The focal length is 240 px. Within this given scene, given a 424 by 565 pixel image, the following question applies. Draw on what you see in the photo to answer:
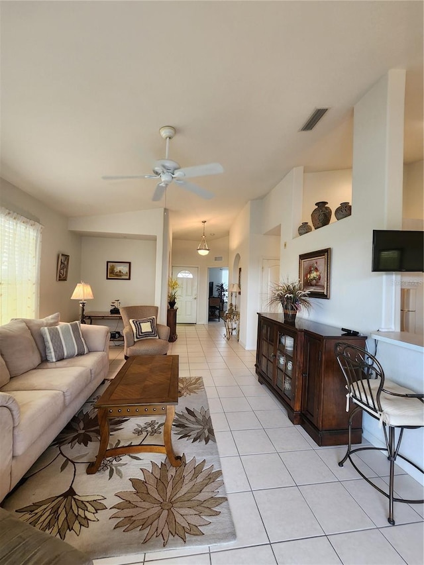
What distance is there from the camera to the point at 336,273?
291 cm

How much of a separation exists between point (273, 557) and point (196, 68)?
326cm

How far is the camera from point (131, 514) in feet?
4.90

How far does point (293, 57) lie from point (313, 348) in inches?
99.3

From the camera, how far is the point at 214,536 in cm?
137

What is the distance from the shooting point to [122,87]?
6.64ft

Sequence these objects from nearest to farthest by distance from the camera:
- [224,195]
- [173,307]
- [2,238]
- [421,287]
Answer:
1. [421,287]
2. [2,238]
3. [224,195]
4. [173,307]

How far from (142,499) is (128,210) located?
482 centimetres

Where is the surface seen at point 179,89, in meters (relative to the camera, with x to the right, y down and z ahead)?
(-0.29, -1.69, 2.12)

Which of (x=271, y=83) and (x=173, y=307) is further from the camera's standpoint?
(x=173, y=307)

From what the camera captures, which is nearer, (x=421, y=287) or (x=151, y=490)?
(x=151, y=490)

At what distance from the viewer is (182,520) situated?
1.46m

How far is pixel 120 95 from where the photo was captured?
2.09 m

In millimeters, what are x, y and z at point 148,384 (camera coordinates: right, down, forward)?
(-554, 884, 2105)

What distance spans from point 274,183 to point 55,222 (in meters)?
4.17

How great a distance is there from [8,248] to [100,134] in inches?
78.5

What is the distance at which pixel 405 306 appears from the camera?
8.75 feet

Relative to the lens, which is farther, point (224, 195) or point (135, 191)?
point (224, 195)

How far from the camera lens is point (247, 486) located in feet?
5.66

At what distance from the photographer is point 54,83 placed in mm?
1914

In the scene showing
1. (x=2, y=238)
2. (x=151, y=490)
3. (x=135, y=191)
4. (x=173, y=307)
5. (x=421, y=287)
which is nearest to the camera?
(x=151, y=490)

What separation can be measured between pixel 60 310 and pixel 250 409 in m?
4.10

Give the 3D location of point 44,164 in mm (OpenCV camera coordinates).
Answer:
(-2063, -1449, 2986)
